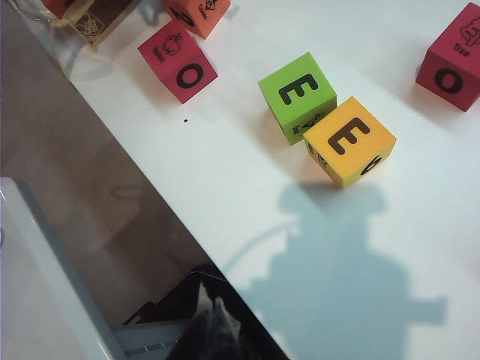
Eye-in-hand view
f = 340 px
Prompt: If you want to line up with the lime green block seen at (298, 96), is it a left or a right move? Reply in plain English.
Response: Relative to my fingers, the lime green block seen at (298, 96) is on my right.

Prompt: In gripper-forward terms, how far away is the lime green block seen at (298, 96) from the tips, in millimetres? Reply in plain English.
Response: The forward offset of the lime green block seen at (298, 96) from the gripper's fingertips along the gripper's pointing direction is 220 mm.

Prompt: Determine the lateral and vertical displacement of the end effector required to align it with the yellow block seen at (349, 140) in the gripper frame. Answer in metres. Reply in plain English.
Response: The in-plane displacement from the gripper axis to the yellow block seen at (349, 140) amounts to 0.087 m to the right and 0.032 m down.

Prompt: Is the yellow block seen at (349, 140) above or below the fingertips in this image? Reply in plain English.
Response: The yellow block seen at (349, 140) appears above the fingertips in the image.

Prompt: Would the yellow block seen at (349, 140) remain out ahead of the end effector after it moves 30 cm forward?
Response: no

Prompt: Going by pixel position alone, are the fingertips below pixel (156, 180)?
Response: Yes.

